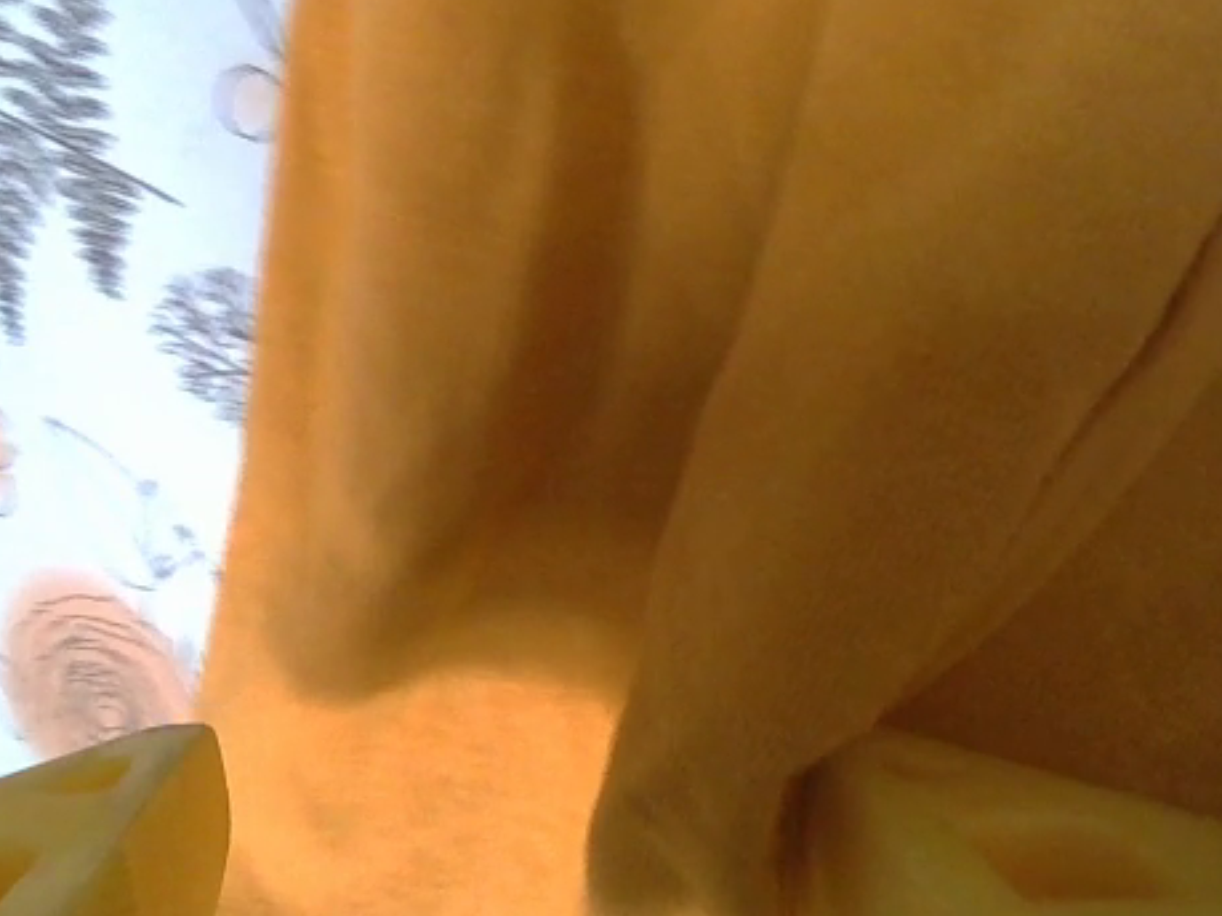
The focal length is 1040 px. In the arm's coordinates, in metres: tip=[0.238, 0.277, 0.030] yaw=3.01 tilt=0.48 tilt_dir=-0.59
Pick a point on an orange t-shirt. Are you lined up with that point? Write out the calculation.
Orange t-shirt: pixel (797, 326)
Going straight down, the gripper lands at: (565, 685)
Offset right in the image ≈ 0.022 m
Offset up in the image ≈ 0.040 m
Image right, in the arm's axes = (cos(yaw), sin(yaw)) = (cos(3.01), sin(3.01)) = (-0.991, 0.131)
Image up, in the arm's axes = (-sin(yaw), cos(yaw)) = (-0.131, -0.991)
Move = offset right × image right + offset up × image up = 0.022 × (-0.991, 0.131) + 0.040 × (-0.131, -0.991) = (-0.027, -0.037) m
Target = tip + move = (0.238, 0.277) + (-0.027, -0.037) = (0.211, 0.240) m
Length of the move = √((-0.027)² + (-0.037)²) = 0.046 m
Lined up (within 0.02 m)? 0.046 ≥ 0.02, so no
